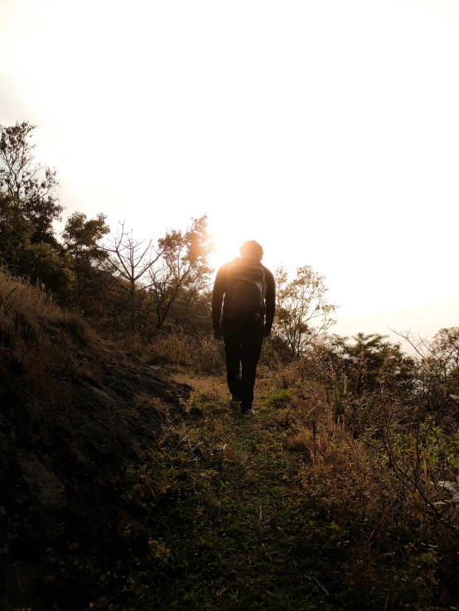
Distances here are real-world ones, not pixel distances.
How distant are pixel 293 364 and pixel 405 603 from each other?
5.50 m

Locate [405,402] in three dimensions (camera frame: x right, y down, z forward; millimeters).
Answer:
(2575, 1424, 5230)

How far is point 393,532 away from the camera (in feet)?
7.53

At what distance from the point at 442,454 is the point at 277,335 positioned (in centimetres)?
828

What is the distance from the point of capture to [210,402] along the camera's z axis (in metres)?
5.08

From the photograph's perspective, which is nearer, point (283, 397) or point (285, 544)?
point (285, 544)

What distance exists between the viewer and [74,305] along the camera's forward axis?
1498 cm

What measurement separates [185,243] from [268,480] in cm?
1362

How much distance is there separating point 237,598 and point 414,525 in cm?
123

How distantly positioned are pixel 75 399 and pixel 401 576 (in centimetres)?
247

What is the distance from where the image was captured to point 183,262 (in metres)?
15.8

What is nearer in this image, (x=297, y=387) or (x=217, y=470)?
(x=217, y=470)

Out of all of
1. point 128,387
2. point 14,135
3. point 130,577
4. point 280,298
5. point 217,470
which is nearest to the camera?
point 130,577

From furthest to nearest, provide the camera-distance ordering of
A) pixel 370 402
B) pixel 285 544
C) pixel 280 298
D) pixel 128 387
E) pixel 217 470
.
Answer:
pixel 280 298, pixel 370 402, pixel 128 387, pixel 217 470, pixel 285 544

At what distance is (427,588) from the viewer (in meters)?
1.78

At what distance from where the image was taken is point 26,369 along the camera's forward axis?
2.63m

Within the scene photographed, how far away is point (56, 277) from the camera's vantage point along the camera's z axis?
14492 mm

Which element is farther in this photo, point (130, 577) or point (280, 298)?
point (280, 298)

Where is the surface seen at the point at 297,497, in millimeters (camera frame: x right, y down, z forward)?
(527, 1486, 2760)

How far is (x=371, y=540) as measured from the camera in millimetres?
2225

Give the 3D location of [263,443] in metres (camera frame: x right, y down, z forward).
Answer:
(0.37, 1.50, 3.89)

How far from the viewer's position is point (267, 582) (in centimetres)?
196

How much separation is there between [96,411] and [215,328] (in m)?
2.53
